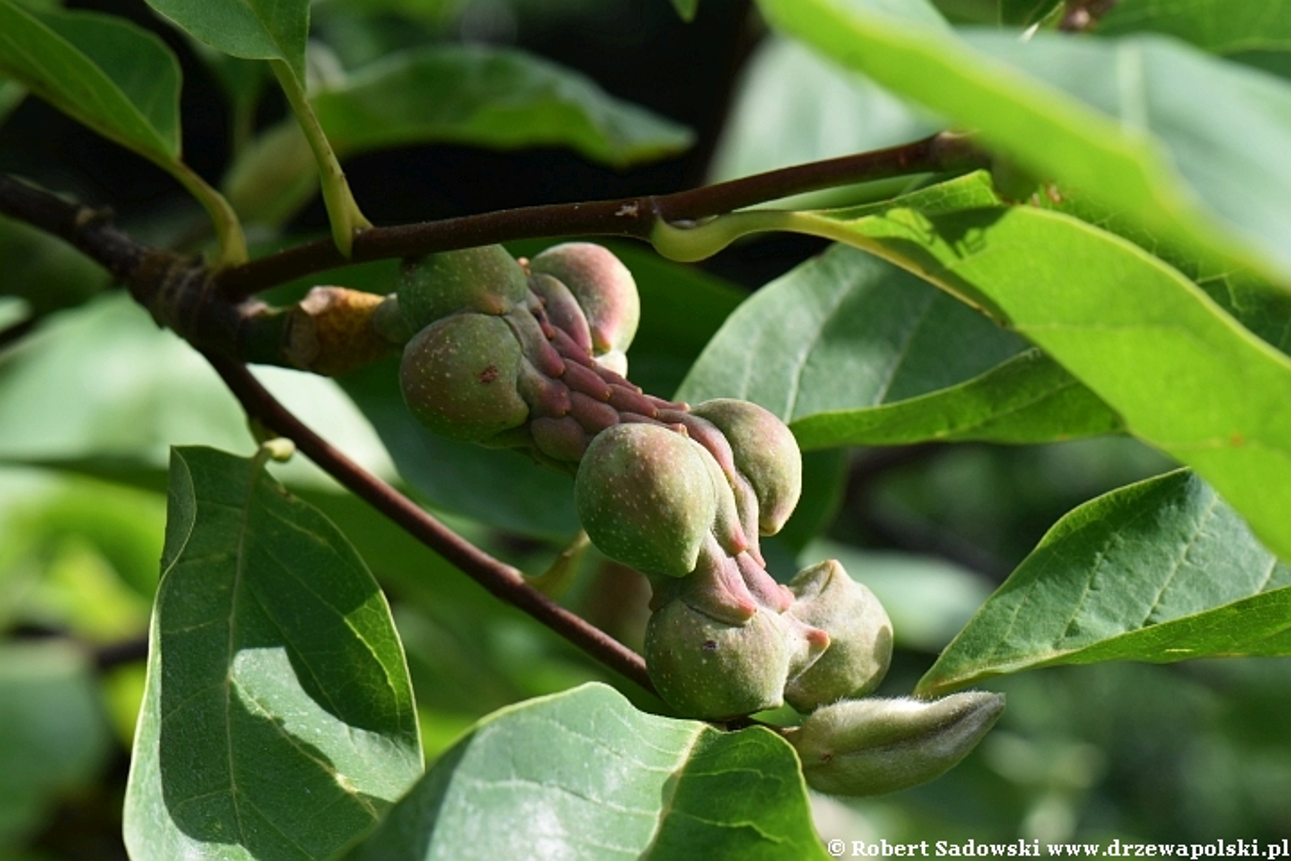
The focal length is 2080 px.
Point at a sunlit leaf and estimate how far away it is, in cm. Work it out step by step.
Location: (886, 363)
Edges: (718, 334), (1112, 413)
Span in pixels = √((1112 − 718)² + (413 − 334)²) = 402 px
True span ≈ 4.6 cm
Distance = focal length × true span / span in pixels = 2080 × 4.6 / 402 = 23.8 cm
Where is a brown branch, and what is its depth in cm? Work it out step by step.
Location: (603, 214)
Edges: (216, 278), (979, 155)
Span in pixels = √((979 − 216)² + (278 − 155)²) = 773 px
True span ≈ 6.6 cm
Distance = focal length × true span / span in pixels = 2080 × 6.6 / 773 = 17.8 cm
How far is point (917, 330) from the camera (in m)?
0.245
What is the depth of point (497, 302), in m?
0.189
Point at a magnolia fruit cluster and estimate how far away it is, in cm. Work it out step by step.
Location: (667, 501)
Edges: (436, 259), (915, 781)
Span in pixels = √((915 − 436)² + (781 − 259)²) = 708 px
True span ≈ 6.3 cm
Distance = focal length × true span / span in pixels = 2080 × 6.3 / 708 = 18.5 cm
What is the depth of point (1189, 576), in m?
0.202
